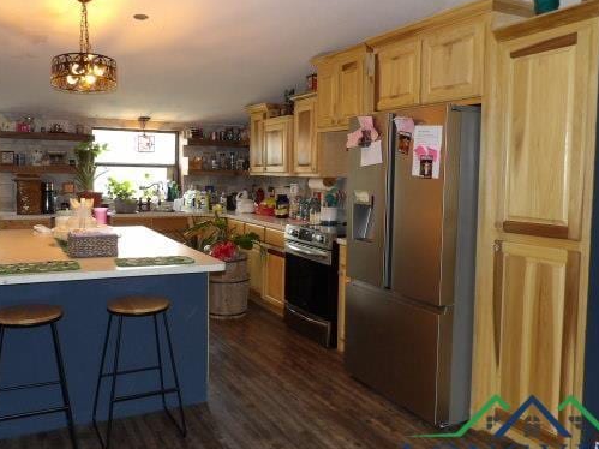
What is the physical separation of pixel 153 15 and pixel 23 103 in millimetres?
2581

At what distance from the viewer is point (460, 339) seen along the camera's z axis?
3051 mm

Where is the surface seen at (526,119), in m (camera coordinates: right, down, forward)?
(1.09, -0.50, 2.67)

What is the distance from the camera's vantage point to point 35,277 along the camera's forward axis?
2.52 m

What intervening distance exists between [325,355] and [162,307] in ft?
5.71

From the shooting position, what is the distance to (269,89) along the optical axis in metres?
5.76

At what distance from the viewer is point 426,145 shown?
9.88 ft

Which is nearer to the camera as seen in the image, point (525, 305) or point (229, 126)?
point (525, 305)

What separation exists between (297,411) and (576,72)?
2236 mm

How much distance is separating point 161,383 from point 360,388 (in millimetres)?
1266

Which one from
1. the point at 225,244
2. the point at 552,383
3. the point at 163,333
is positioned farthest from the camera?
the point at 225,244

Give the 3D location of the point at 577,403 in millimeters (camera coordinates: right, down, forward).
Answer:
(1236, 797, 2523)

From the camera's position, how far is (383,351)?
337 cm

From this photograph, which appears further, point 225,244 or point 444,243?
point 225,244

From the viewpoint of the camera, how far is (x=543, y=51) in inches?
101

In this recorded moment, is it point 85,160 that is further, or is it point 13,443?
point 85,160

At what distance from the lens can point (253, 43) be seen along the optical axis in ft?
14.8

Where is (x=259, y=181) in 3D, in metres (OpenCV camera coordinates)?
(-0.50, -0.54, 6.97)

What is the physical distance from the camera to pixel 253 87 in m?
5.65

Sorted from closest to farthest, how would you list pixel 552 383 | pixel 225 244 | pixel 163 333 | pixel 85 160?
pixel 552 383 < pixel 163 333 < pixel 225 244 < pixel 85 160

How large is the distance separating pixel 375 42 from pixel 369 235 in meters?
1.26

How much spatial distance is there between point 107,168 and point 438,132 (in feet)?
15.3

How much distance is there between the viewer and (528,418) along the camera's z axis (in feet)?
9.03
